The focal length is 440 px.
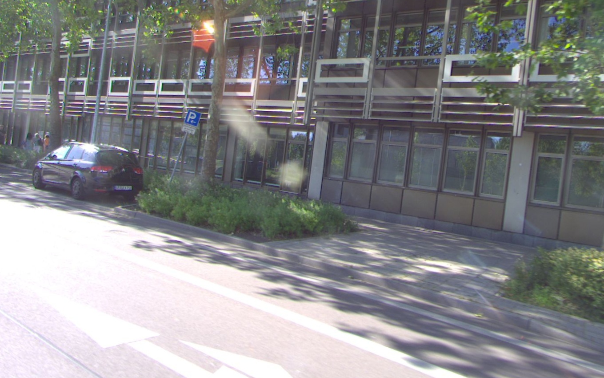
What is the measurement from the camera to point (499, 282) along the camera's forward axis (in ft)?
24.7

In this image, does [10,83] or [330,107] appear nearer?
[330,107]

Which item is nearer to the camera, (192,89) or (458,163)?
(458,163)

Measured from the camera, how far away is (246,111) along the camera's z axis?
23.0 metres

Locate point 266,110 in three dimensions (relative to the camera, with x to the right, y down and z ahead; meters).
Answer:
(-1.64, -3.61, 21.04)

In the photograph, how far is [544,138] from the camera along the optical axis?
1352 centimetres

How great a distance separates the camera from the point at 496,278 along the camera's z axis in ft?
25.7

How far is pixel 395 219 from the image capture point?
1530 centimetres

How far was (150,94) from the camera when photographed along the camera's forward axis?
2621 centimetres

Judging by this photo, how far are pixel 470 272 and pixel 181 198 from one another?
7.30 meters

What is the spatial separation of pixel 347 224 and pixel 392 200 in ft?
12.4

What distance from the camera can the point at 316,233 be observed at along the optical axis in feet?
35.4

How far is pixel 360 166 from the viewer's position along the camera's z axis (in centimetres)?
1640

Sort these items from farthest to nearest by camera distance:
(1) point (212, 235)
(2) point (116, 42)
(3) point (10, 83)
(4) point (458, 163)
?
(3) point (10, 83), (2) point (116, 42), (4) point (458, 163), (1) point (212, 235)

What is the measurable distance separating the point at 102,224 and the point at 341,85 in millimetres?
10217

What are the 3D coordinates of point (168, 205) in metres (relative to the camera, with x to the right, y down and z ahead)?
(-3.39, 0.38, 11.60)

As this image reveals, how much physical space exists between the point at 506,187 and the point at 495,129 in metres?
1.80

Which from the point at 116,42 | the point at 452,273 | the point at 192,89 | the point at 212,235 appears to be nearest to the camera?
the point at 452,273

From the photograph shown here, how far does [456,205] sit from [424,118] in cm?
309

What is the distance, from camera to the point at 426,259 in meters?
8.90

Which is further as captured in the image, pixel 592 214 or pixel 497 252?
pixel 592 214

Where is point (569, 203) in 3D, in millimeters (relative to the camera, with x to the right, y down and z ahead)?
(7848, 407, 12219)

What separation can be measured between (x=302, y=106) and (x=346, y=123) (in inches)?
139
